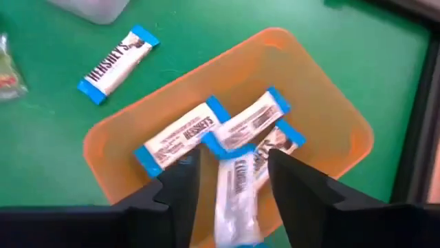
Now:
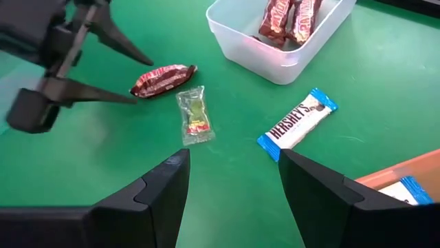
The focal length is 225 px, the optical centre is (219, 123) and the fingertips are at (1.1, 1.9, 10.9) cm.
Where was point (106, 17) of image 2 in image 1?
out of view
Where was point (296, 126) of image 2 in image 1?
[115, 66]
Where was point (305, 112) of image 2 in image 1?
[124, 51]
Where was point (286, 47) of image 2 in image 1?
out of view
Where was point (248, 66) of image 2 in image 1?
[65, 6]
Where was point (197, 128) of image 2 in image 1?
[1, 83]
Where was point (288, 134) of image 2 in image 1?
[107, 75]
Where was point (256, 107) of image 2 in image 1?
[75, 51]
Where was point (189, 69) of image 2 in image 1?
out of view
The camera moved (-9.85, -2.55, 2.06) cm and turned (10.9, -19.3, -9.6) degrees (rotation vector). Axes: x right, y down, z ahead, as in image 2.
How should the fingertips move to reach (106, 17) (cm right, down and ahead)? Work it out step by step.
In image 1: out of view, so can't triangulate
Depth ≈ 24.0 cm
Right of the camera = (x − centre x) × depth / focal length = (106 − 219) × 24.0 / 225 = -12.1 cm
Down from the camera = (y − centre y) × depth / focal length = (17 − 123) × 24.0 / 225 = -11.3 cm
Offset = (right, down, depth) − fingertips = (-12.1, -11.3, 24.0) − (1.1, 1.9, 10.9) = (-13.2, -13.2, 13.1) cm
Would the fingertips close on that exact spot? no
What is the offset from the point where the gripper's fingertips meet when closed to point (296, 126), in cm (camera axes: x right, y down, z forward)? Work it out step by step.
In image 1: (115, 66)
Lens distortion: small
Corrected for the turn = (115, 66) rotated by (-10.9, 19.3, 9.6) degrees = (205, 104)
Disparity in x = 205 − 296 = -91 px
Pixels from centre = 205 − 219 = -14 px
Depth = (focal length × move right − pixels from centre × move ahead) / disparity = (225 × (-9.85) − (-14) × 2.06) / (-91) = (-2216.25 − (-28.84)) / (-91) = -2187.41 / (-91) = 24.0 cm
Right of the camera = (x − centre x) × depth / focal length = (296 − 219) × 24.0 / 225 = 8.2 cm
Down from the camera = (y − centre y) × depth / focal length = (126 − 123) × 24.0 / 225 = 0.3 cm
Offset = (right, down, depth) − fingertips = (8.2, 0.3, 24.0) − (1.1, 1.9, 10.9) = (7.1, -1.6, 13.1) cm
Would the fingertips close on that exact spot? no
